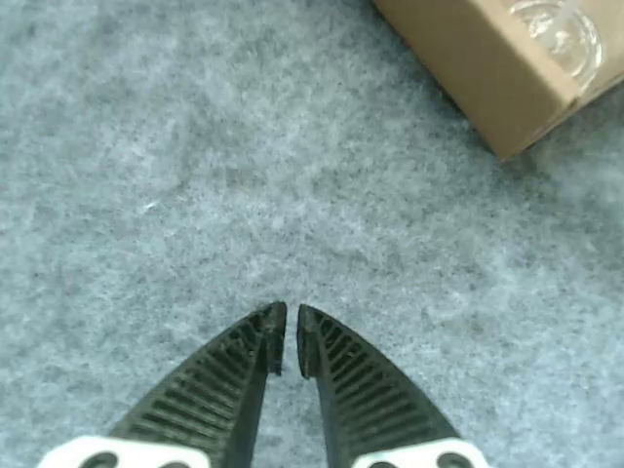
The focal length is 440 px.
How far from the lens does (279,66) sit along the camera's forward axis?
148mm

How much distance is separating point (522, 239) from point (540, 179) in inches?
0.80

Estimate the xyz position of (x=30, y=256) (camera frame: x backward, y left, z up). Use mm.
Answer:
(-142, 95, -7)

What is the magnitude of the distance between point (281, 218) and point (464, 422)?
8.3 centimetres

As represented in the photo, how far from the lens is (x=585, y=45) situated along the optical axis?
0.141 metres

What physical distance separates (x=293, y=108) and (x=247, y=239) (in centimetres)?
4.6

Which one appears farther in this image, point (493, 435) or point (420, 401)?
point (493, 435)

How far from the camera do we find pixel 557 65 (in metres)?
0.102

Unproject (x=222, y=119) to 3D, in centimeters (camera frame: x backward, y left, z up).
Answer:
(-14.6, 3.4, 3.8)

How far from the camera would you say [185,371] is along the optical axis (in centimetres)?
9.5

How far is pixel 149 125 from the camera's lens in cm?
14.7

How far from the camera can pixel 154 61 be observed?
15.0 cm

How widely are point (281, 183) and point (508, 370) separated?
0.297 ft

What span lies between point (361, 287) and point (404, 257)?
0.65 inches

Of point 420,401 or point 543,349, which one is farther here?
point 543,349

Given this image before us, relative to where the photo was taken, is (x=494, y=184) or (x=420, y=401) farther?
(x=494, y=184)

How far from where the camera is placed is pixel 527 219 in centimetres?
13.9

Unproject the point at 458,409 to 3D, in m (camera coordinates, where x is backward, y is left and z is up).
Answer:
(-0.132, -0.040, -0.052)

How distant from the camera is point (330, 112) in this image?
14.6 cm

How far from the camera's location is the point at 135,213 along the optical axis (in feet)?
0.470

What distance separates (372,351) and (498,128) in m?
0.074
